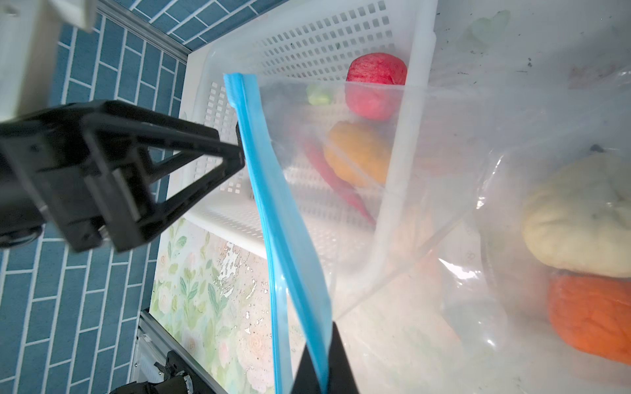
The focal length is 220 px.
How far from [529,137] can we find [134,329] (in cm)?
94.6

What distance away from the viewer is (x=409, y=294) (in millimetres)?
258

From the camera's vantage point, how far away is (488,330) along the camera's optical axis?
216 mm

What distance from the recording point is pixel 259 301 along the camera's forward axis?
1.284 ft

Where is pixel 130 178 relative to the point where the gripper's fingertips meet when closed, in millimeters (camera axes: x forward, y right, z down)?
(20, -97, -64)

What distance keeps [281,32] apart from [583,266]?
0.375 metres

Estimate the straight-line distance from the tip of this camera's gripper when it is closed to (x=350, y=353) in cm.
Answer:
23.8

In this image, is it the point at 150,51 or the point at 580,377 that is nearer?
the point at 580,377

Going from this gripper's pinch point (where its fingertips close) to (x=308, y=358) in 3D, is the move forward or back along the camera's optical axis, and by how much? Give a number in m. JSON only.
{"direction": "back", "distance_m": 0.021}

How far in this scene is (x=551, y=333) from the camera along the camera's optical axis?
192mm

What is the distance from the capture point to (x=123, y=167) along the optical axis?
0.112 m

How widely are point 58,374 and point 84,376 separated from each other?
2.20 inches

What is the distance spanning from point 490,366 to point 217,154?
0.981ft

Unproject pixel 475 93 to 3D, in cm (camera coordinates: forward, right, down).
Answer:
(24.0, 16.7, -11.4)

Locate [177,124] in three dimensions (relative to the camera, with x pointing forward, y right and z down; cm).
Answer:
(15.2, -9.8, -5.2)

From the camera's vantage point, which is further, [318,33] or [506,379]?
[318,33]

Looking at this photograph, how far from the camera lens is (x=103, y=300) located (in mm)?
582

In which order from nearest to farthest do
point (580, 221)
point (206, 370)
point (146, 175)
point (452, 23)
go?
point (146, 175) < point (580, 221) < point (452, 23) < point (206, 370)

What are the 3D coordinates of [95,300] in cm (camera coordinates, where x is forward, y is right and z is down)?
(56.8, -57.9, 22.7)

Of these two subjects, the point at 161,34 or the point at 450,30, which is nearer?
the point at 450,30

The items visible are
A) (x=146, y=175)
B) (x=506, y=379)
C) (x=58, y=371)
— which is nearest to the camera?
(x=146, y=175)

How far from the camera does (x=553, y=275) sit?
19.5 centimetres

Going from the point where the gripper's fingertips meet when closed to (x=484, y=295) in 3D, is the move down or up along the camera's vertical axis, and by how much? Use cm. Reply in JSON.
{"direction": "down", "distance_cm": 3.3}

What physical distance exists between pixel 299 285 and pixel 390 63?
24.1cm

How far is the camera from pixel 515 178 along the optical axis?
8.45 inches

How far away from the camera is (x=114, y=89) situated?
1.838 feet

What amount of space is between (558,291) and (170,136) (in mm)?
315
